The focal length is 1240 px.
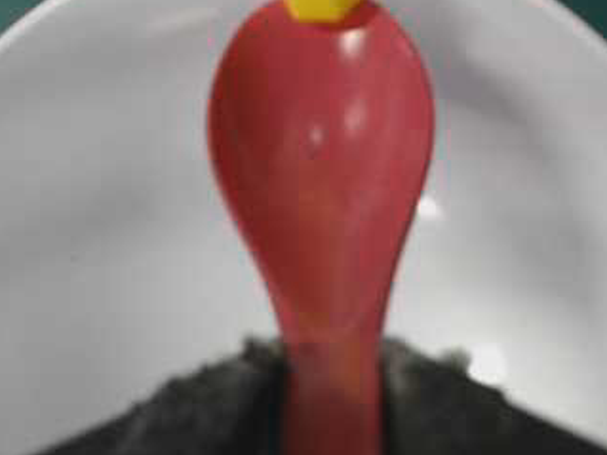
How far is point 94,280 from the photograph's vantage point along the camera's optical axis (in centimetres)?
25.7

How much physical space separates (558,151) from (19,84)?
0.100m

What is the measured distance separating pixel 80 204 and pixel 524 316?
3.66 inches

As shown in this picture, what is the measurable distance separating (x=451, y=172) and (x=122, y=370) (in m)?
0.080

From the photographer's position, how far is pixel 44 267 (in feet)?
0.823

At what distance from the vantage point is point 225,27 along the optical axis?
23.7 cm

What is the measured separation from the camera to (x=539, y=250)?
9.75 inches

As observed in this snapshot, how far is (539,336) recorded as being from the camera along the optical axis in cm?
25.0

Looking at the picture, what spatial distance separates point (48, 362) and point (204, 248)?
4.1cm

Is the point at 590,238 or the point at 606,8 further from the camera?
the point at 606,8

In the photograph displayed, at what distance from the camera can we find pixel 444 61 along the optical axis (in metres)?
0.237

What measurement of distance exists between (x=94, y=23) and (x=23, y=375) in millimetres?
71

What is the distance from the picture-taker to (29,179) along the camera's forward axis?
0.243m

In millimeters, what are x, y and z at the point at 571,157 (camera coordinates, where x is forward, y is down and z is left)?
(233, -13, -50)

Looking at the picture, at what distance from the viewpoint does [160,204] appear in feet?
0.857

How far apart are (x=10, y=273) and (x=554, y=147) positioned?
0.356ft

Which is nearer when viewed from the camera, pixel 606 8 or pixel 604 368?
pixel 604 368

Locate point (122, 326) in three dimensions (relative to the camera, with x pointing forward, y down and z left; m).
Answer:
(0.260, 0.021, 0.038)

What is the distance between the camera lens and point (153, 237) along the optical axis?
263 mm

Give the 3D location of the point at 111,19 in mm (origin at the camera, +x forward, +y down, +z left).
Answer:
(227, -37, 34)
